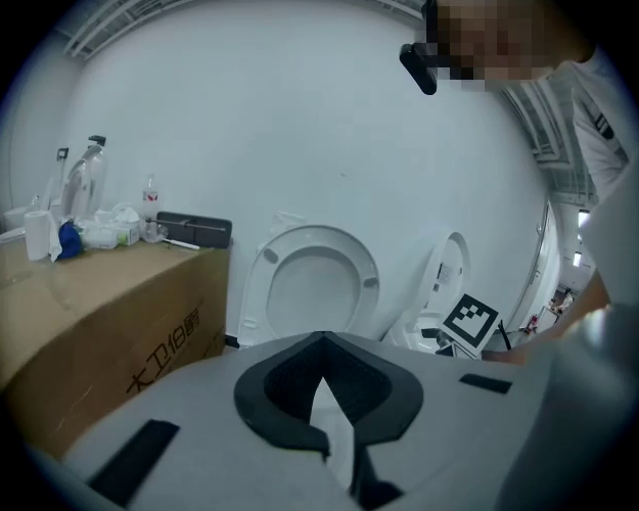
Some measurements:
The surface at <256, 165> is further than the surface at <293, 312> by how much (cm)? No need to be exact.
16 centimeters
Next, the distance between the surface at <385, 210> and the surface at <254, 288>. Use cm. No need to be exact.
63 centimeters
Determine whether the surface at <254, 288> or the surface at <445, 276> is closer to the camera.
The surface at <254, 288>
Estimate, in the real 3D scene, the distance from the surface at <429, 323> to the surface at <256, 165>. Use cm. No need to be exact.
111 centimeters
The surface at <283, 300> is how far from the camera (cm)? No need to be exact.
39 centimeters
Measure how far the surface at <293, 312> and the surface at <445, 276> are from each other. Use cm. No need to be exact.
80 centimeters
